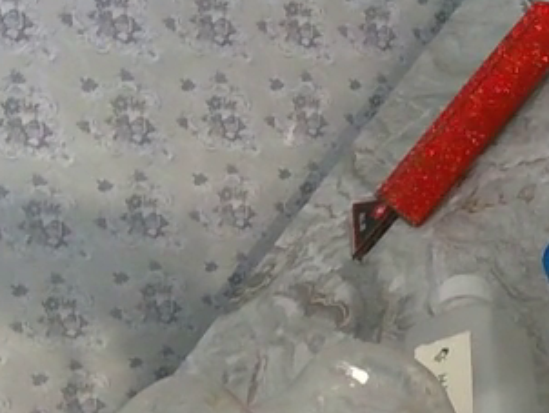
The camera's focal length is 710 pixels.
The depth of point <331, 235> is 59.7 centimeters.
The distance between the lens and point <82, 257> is 63.9 centimeters.
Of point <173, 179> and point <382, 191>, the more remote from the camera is point <173, 179>.
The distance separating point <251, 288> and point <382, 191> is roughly 17.8 centimeters.
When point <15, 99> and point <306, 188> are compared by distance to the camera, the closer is point <15, 99>.
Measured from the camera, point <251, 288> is 63.7 centimeters away.
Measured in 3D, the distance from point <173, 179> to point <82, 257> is 10.6 centimeters.
